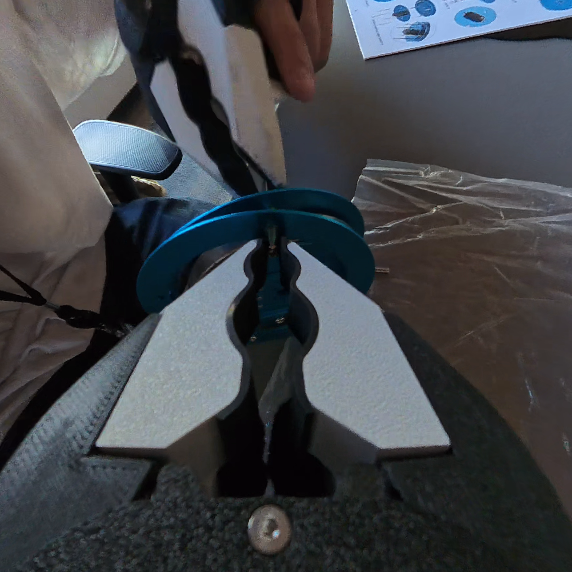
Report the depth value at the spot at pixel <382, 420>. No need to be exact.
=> About 0.07 metres.
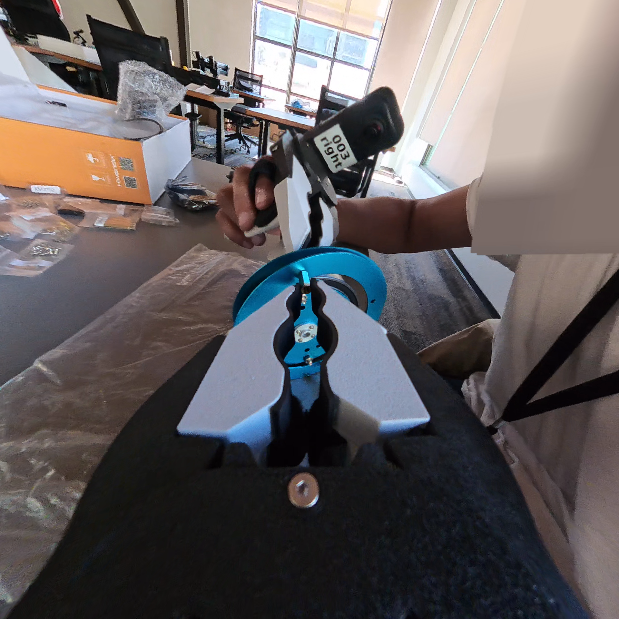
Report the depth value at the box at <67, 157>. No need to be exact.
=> About 0.35 metres.
